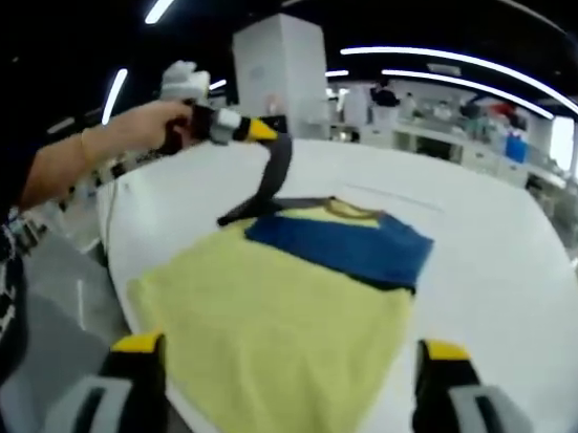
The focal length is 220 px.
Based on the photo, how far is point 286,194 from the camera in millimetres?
552

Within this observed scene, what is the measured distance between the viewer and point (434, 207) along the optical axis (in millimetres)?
441

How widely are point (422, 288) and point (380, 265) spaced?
0.069 metres

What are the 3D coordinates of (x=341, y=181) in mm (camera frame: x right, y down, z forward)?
(147, -99, 607)

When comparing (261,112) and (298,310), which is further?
(261,112)

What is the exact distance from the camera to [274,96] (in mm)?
2708

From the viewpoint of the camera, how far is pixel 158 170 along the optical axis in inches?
44.71

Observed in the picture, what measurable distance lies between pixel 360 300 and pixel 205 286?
8.15 inches

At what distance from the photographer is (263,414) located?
0.130 meters

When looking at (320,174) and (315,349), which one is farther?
(320,174)

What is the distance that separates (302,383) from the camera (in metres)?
0.158

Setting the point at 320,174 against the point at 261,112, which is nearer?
the point at 320,174

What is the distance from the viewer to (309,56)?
8.774 ft

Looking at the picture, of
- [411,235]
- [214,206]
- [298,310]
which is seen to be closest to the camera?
[298,310]

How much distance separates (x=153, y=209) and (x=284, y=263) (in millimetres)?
487

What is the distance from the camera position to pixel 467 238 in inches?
12.74

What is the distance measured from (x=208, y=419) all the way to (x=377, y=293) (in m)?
0.235

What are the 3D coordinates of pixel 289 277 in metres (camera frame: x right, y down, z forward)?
(0.000, 0.081, 0.287)

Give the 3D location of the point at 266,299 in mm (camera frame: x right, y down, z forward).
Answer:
(-27, 101, 257)

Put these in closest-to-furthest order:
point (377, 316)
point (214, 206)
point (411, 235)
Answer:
point (377, 316)
point (411, 235)
point (214, 206)

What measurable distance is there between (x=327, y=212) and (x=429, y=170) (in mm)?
554

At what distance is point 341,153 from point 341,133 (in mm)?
2719

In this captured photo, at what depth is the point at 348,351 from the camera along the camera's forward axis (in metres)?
0.182
